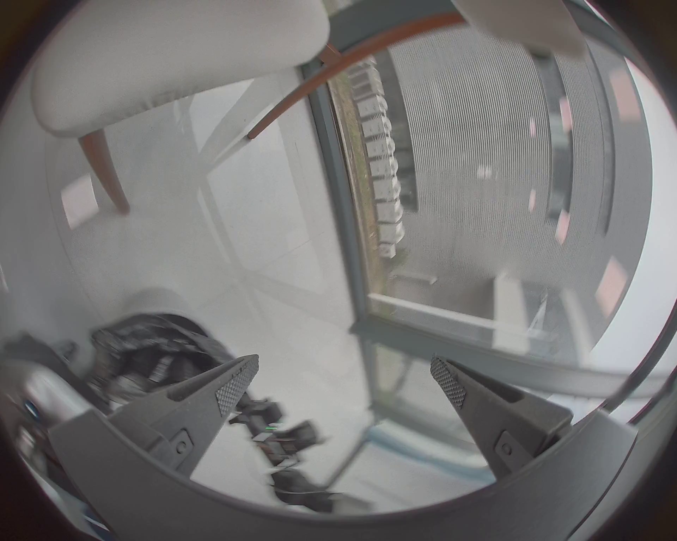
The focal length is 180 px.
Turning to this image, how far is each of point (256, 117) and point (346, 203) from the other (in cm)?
53.1

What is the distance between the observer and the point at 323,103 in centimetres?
61.9

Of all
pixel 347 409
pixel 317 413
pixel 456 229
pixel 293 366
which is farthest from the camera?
pixel 347 409

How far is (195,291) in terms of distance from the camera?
0.450 meters

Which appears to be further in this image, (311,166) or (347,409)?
(347,409)

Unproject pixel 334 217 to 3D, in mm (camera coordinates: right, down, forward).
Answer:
(-20, -259, 883)

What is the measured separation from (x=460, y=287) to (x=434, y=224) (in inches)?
12.89

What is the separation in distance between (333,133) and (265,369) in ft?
3.501

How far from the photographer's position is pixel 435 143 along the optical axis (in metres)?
0.547

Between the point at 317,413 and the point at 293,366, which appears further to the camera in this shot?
the point at 317,413

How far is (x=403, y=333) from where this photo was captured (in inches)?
40.85

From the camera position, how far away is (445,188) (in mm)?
615

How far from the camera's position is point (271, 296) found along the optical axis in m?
0.670

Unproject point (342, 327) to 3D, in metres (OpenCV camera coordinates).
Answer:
(0.023, 0.350, 1.096)

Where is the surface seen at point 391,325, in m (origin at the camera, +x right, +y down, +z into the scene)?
(0.332, 0.346, 1.104)

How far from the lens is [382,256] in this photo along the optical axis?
94.7 cm

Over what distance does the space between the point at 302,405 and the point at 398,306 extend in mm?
826

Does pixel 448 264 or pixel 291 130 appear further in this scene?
pixel 448 264

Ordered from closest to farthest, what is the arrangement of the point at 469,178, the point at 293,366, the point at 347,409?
the point at 469,178 → the point at 293,366 → the point at 347,409

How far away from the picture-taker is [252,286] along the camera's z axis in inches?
23.74

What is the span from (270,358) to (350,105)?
44.94 inches

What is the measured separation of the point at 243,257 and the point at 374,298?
81.1 centimetres

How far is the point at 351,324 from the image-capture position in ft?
3.857
